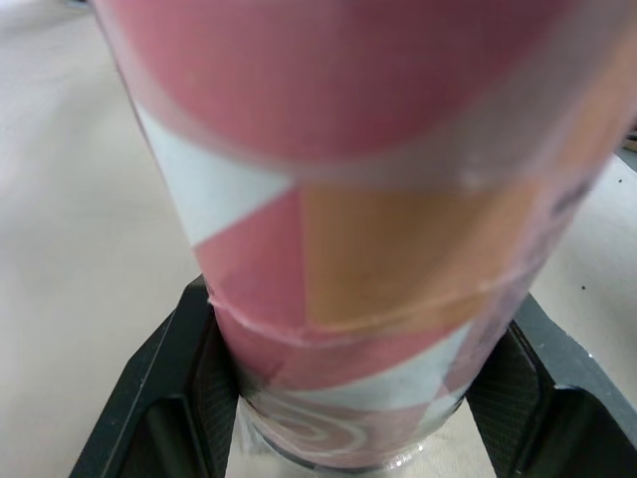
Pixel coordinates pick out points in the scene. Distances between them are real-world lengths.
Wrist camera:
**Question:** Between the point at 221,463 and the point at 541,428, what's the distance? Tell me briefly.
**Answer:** Approximately 53 mm.

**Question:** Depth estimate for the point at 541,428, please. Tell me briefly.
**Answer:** The camera is 60 mm from the point at 541,428.

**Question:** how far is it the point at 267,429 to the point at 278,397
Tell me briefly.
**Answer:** They're about 19 mm apart.

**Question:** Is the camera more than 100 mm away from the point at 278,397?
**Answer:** no

